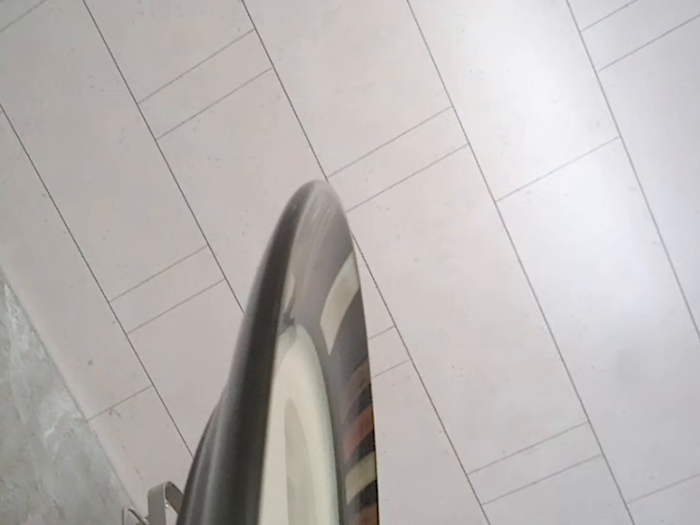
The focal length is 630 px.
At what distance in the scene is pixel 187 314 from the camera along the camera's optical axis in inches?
25.31

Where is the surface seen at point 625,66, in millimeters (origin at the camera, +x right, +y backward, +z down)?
(232, -665, -164)

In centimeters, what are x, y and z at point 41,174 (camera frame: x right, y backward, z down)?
(-31.6, -58.9, -8.4)

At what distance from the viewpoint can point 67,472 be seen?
0.513 m

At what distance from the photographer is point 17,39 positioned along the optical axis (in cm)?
56.3

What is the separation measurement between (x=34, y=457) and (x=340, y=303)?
1.275 ft

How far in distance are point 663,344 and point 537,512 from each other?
8.04 inches

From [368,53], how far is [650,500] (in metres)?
0.524

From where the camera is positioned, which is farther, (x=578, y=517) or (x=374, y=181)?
(x=578, y=517)

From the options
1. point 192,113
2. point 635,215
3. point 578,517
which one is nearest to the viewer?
point 192,113

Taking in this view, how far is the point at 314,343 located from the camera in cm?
19.8

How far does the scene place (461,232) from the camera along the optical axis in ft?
2.207

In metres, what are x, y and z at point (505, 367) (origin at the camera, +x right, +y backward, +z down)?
(0.146, -0.706, 0.103)

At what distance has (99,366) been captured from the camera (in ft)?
2.080

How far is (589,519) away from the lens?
0.753 metres

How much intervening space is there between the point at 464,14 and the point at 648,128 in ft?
0.647

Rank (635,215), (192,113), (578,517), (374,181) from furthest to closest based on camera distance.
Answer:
(578,517) > (635,215) > (374,181) > (192,113)

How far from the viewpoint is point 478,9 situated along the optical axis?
63.5cm

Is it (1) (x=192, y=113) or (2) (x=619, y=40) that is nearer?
(1) (x=192, y=113)

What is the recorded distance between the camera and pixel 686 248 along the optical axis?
27.88 inches

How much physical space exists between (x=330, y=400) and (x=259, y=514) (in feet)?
0.417

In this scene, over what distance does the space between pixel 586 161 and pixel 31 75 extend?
1.774 ft

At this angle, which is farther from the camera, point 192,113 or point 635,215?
point 635,215
